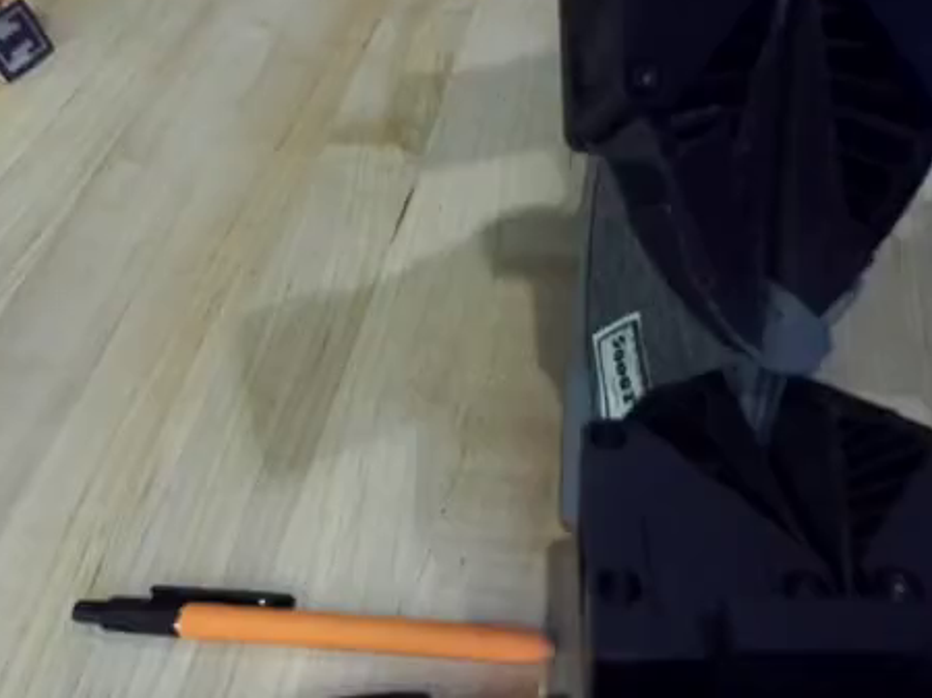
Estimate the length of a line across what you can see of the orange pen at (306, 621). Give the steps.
Physical size ≈ 14.2 cm
Opposite edges: (78, 604), (544, 639)
Size in the image = sqrt((544 - 78)^2 + (639 - 604)^2) = 467 px
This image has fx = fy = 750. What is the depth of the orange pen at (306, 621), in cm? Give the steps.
Depth = focal length * physical size / size in the image = 750 * 14.2 / 467 = 22.8 cm
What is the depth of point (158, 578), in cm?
24.1
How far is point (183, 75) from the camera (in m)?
0.36
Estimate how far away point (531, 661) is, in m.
0.23
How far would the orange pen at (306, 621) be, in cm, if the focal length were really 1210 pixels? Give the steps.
Depth = focal length * physical size / size in the image = 1210 * 14.2 / 467 = 36.8 cm
